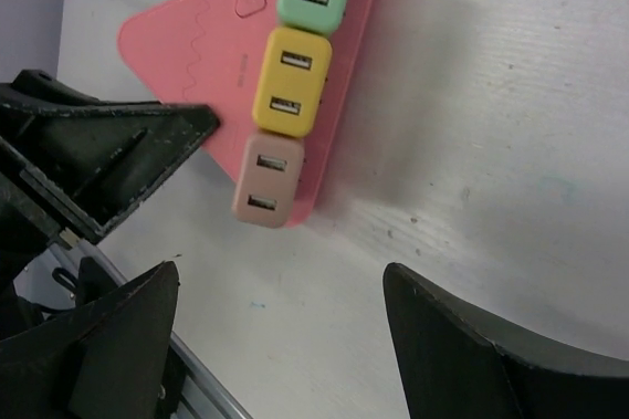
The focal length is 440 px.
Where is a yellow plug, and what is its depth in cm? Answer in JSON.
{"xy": [299, 55], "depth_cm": 16.8}
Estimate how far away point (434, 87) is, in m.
0.206
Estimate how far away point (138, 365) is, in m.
0.112
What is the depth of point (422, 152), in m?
0.213
